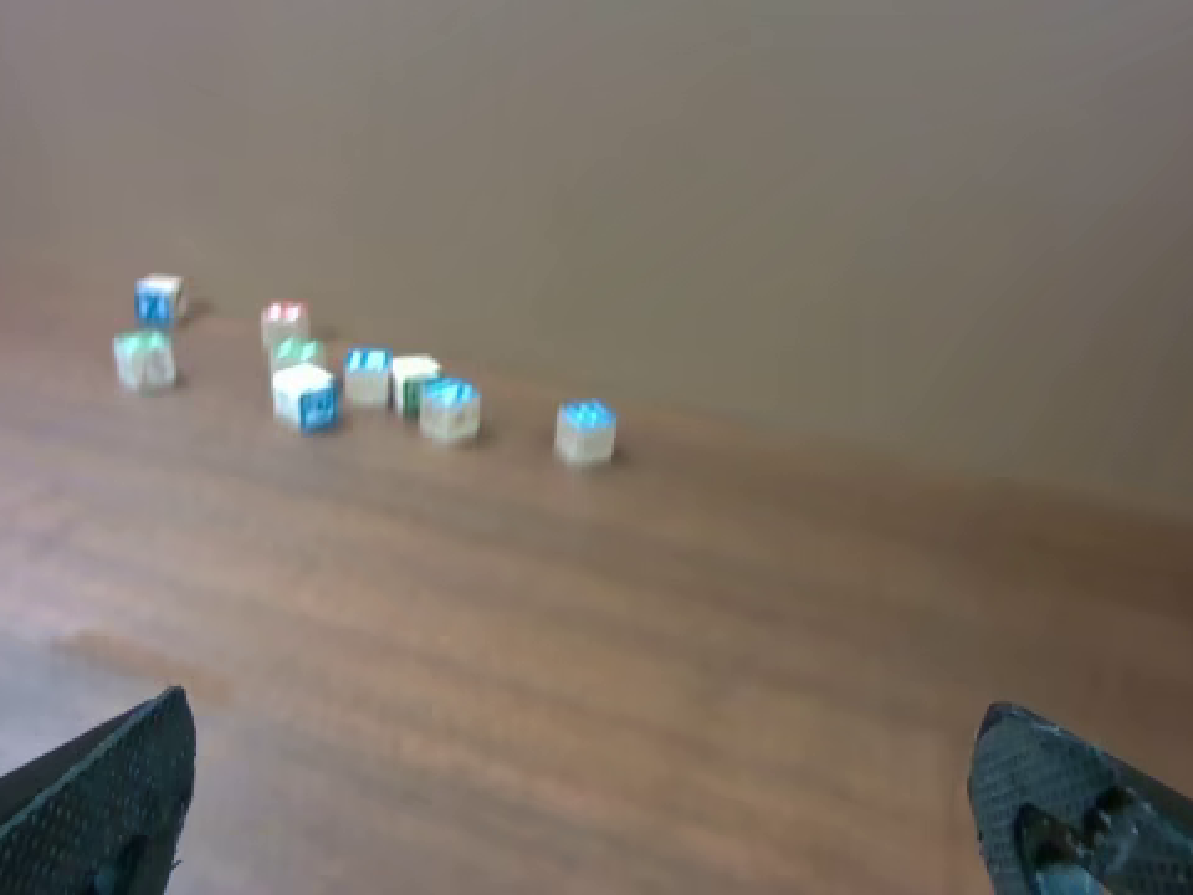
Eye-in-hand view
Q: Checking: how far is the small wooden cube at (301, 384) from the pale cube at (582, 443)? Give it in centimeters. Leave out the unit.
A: 19.3
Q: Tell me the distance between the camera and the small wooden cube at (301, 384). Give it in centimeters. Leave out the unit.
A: 54.0
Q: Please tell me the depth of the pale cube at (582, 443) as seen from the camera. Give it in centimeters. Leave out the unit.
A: 53.6
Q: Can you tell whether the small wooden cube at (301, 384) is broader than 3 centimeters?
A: Yes
